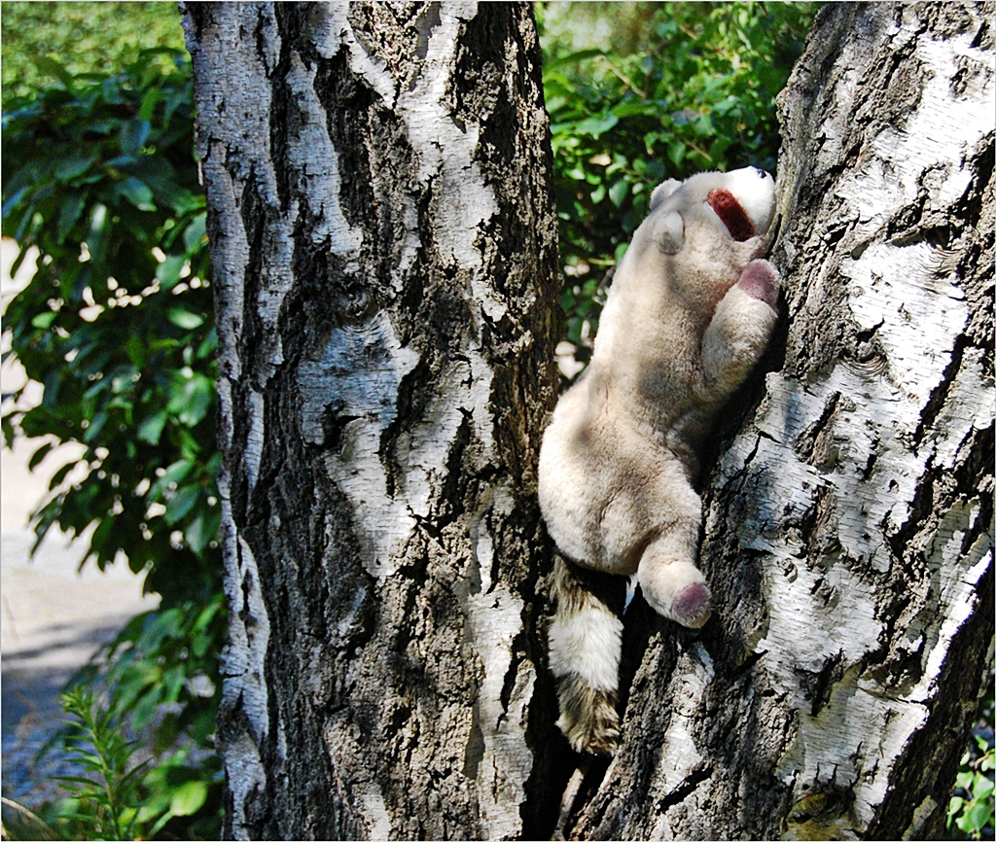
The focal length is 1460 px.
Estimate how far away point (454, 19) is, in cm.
86.9
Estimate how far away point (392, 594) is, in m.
0.861
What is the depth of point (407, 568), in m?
0.862
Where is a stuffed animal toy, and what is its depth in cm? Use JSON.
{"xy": [651, 426], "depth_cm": 86.8}
